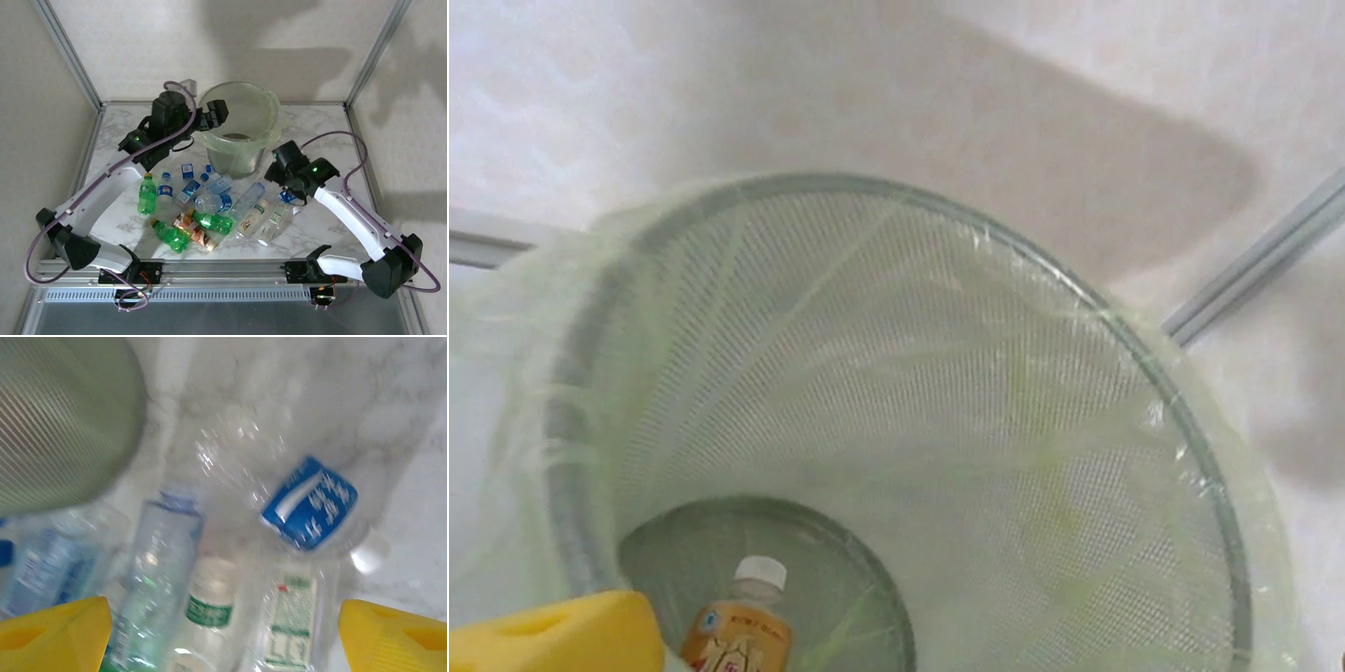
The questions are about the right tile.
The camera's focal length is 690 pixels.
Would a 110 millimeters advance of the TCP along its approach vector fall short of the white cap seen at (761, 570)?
Yes
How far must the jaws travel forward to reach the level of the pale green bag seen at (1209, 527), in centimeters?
The forward distance from the fingertips along the gripper's pointing direction to the pale green bag seen at (1209, 527) is 17.5 centimeters.
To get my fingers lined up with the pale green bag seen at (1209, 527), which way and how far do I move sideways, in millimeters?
The off-center distance of the pale green bag seen at (1209, 527) from the gripper centerline is 91 millimeters to the right.
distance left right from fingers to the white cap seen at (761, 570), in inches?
Lining my fingers up with the white cap seen at (761, 570) takes a sideways move of 5.7 inches to the left.
